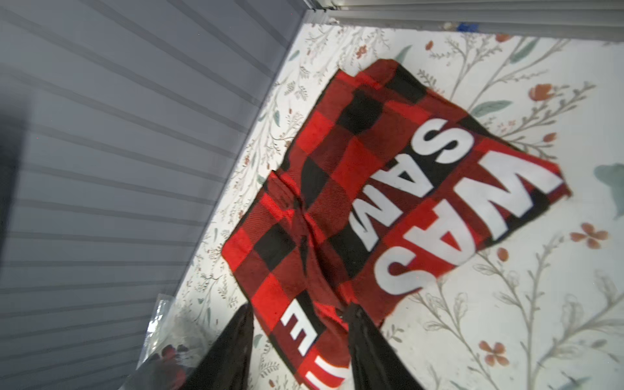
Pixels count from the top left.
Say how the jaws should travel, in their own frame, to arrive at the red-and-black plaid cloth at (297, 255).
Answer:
left 0.6 cm, down 6.6 cm, forward 11.0 cm
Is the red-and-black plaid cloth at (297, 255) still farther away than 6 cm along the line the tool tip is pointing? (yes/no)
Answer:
yes
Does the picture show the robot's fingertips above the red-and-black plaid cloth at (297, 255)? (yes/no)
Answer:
no
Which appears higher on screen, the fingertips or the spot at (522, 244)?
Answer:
the spot at (522, 244)
